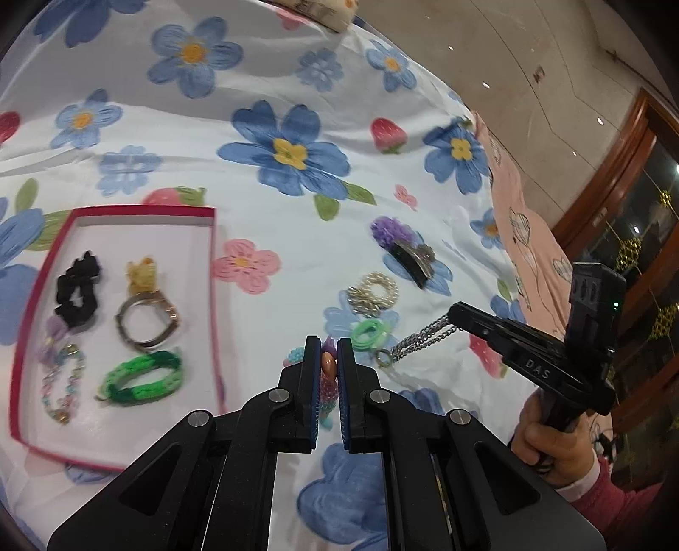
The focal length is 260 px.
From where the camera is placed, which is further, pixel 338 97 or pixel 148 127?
pixel 338 97

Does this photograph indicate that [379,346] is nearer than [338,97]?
Yes

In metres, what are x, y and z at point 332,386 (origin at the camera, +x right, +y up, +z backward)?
(0.002, -0.048, -0.110)

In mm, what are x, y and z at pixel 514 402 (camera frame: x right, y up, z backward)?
(320, -212, -325)

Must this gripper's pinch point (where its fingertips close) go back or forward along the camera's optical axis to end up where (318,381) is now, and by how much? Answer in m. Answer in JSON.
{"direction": "back", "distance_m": 0.039}

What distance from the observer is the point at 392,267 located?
408 mm

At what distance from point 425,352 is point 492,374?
0.496 feet

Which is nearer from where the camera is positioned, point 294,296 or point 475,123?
point 294,296

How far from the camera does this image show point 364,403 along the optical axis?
75mm

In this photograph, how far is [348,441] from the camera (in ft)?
0.212

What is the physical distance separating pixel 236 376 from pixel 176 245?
17.3cm

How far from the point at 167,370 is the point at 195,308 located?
0.235ft

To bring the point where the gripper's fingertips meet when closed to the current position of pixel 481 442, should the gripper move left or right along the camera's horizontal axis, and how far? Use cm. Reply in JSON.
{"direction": "right", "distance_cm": 4.1}

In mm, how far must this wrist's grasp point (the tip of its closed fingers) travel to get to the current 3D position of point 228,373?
126

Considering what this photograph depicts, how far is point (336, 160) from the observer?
54.2cm

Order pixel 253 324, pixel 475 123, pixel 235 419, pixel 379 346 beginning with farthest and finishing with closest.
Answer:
pixel 475 123 → pixel 379 346 → pixel 253 324 → pixel 235 419

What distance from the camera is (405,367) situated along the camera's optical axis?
293 millimetres

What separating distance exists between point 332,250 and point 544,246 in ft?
4.222

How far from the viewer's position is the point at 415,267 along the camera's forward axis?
16.39 inches

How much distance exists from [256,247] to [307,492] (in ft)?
0.895

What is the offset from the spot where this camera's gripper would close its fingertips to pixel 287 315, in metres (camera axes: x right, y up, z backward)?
(-0.042, -0.005, -0.146)

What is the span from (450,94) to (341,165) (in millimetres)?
583

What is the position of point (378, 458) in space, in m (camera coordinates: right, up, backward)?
(0.044, -0.155, -0.184)

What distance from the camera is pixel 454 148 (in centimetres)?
64.5

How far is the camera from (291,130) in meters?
0.491

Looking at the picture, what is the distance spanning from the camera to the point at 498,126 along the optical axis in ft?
2.902

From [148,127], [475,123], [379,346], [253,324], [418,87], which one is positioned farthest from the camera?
[475,123]
